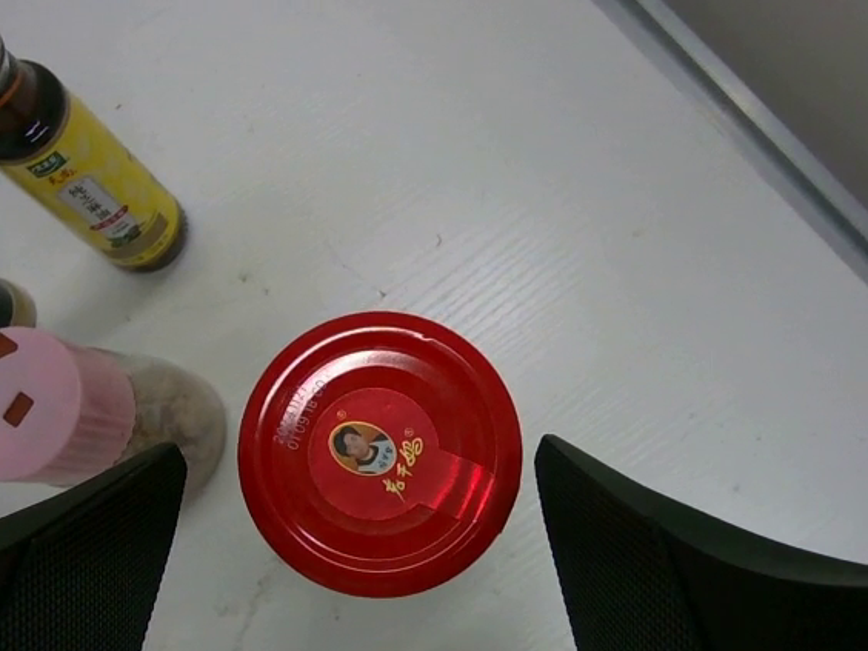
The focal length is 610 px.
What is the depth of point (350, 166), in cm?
30.1
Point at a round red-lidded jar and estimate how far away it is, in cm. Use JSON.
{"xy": [380, 442], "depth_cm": 13.5}
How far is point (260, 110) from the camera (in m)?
0.311
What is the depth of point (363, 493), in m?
0.133
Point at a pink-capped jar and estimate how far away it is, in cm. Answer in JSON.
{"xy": [34, 407], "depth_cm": 17.6}
